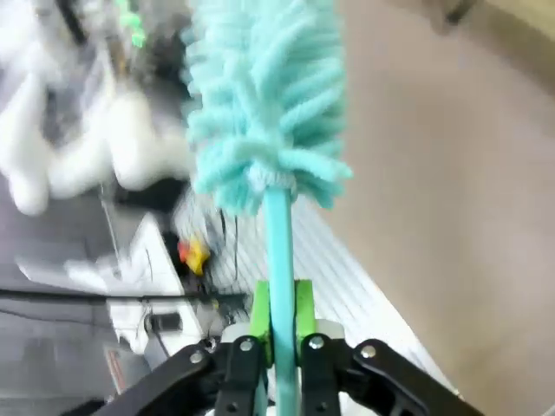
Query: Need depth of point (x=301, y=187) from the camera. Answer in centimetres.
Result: 12.9 centimetres or so.
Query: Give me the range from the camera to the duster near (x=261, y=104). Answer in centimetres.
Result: 11.0 centimetres or so.
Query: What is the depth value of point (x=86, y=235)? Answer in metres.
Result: Roughly 3.526 metres from the viewpoint.
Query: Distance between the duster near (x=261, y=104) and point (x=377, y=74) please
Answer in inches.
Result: Roughly 21.3 inches.
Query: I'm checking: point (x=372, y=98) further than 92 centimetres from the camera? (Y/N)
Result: N
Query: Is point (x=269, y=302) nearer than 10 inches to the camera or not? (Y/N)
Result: Y
